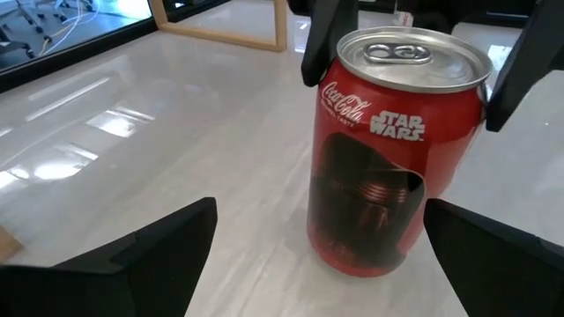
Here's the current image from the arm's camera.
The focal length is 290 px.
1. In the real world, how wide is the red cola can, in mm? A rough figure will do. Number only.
57
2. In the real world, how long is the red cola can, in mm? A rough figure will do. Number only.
126
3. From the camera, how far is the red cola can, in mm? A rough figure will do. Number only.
96
